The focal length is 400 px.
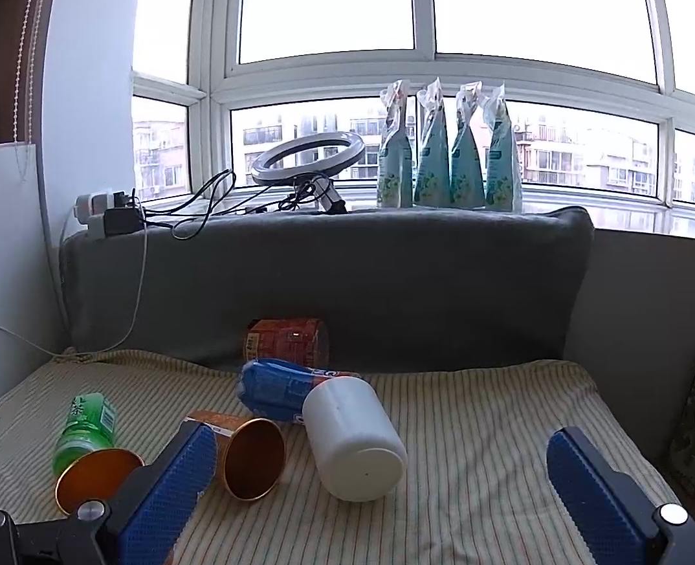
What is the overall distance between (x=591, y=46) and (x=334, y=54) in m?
0.892

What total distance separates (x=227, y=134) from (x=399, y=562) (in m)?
1.326

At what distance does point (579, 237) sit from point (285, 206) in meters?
0.416

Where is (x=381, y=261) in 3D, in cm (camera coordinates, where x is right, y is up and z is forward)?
(4.3, 2.7, 50.2)

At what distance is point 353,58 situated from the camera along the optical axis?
3.702ft

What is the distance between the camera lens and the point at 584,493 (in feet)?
0.241

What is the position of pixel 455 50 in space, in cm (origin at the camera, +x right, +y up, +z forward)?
(33.4, 76.5, 110.8)

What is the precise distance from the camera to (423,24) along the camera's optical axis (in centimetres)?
106.9

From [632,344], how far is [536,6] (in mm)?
1197

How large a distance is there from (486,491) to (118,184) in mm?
903

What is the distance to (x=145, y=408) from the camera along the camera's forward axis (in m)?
0.430

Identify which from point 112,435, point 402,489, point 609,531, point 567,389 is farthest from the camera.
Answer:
point 567,389

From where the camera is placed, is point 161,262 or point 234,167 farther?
point 234,167

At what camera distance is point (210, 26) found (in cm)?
111.6

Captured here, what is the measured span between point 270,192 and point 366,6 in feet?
2.644

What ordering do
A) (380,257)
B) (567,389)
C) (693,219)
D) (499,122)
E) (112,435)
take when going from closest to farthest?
(112,435) → (567,389) → (380,257) → (499,122) → (693,219)

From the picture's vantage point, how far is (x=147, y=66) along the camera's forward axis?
36.32 inches

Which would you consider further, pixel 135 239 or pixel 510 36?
pixel 510 36

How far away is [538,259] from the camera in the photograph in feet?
1.542

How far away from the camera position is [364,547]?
238mm

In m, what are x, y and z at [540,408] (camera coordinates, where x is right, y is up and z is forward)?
(0.205, -0.132, 0.376)

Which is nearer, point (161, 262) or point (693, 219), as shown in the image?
point (161, 262)

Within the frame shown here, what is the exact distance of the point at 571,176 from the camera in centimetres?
116.4
